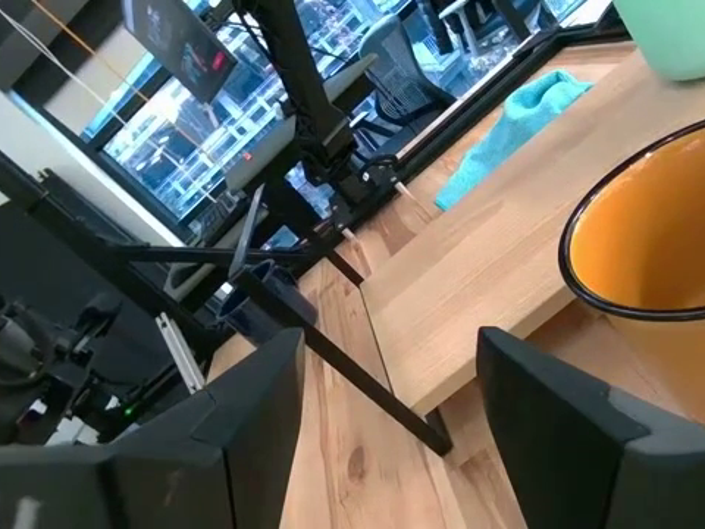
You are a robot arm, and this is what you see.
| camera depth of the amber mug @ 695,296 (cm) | 23.9 |
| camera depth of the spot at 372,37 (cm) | 284.9 |
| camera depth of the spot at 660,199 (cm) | 22.1 |
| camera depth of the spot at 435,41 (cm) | 335.0 |
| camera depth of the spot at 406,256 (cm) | 43.9 |
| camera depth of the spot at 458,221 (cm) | 41.7 |
